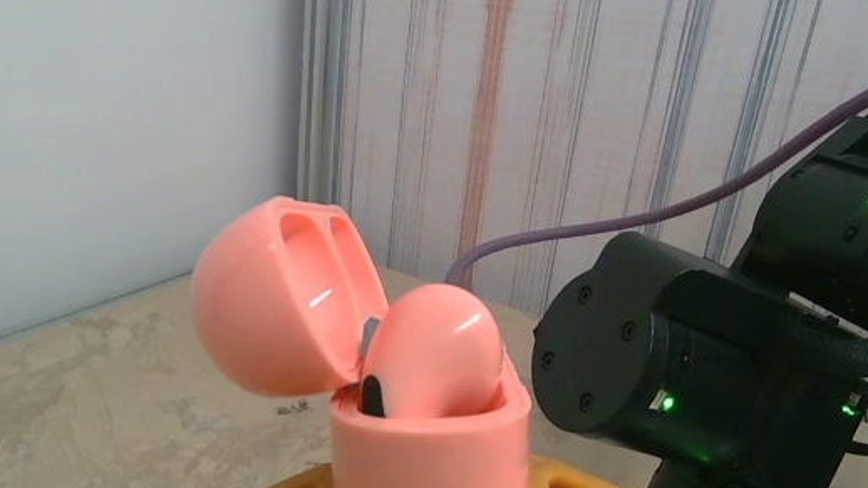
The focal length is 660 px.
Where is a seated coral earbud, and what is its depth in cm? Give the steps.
Position in the image: (433, 363)
Edges: (367, 352), (503, 352)
Apparent size = 503 − 367 = 136 px
Real size ≈ 1.4 cm
Distance = focal length × real size ÷ apparent size = 660 × 1.4 ÷ 136 = 6.8 cm
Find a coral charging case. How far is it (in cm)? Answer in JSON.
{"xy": [287, 290], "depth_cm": 6.1}
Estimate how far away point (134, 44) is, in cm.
73.2
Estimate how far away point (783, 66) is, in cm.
64.3
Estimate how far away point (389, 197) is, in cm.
91.8
